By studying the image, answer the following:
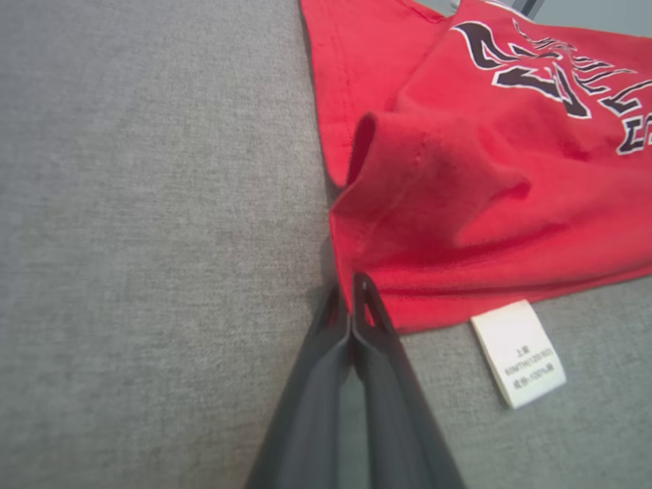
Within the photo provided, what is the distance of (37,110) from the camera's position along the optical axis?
122mm

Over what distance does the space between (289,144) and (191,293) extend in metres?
0.072

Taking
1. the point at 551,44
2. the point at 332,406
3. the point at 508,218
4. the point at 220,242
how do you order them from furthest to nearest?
the point at 551,44 > the point at 508,218 > the point at 220,242 > the point at 332,406

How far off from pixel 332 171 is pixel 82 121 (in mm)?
90

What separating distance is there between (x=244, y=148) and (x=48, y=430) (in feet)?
0.336

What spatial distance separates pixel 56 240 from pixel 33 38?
10.7 cm

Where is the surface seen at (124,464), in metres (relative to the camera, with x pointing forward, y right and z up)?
(0.078, -0.047, -0.051)

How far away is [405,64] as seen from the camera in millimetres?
193

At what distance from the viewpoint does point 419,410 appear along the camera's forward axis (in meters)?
0.059

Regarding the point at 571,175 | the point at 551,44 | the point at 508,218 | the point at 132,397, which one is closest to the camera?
the point at 132,397

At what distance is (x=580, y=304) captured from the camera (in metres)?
0.128

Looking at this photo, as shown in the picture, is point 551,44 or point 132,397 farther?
point 551,44

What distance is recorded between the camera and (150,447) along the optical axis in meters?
0.080

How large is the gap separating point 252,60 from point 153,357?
5.65 inches

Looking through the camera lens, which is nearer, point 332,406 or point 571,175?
point 332,406

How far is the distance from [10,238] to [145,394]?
59 millimetres

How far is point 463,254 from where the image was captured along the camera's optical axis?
12.1 centimetres

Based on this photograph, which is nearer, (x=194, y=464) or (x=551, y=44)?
(x=194, y=464)

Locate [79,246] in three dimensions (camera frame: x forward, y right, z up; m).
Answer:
(0.099, -0.070, -0.001)

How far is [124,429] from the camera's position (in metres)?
0.081

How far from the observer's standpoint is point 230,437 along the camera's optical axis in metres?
0.085

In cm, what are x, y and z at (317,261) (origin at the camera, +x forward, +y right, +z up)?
(11.3, -0.3, -0.6)

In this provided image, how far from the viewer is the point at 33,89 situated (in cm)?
12.8
